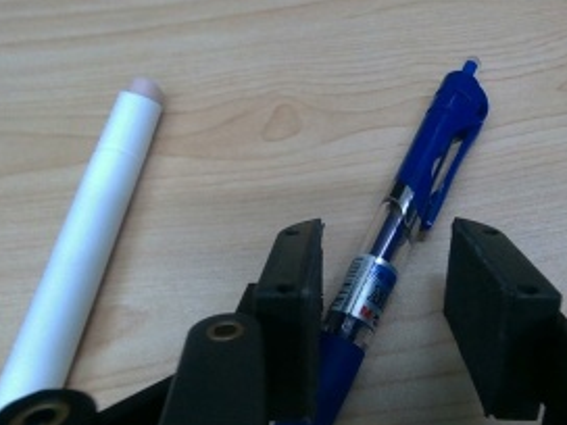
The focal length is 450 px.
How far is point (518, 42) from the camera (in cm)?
15.0
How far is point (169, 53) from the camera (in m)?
0.158
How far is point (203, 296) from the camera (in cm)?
11.5
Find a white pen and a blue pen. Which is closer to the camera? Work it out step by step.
White pen: pixel (44, 346), depth: about 10.1 cm
Blue pen: pixel (457, 113), depth: about 12.6 cm
Depths: 10.1 < 12.6
Answer: white pen
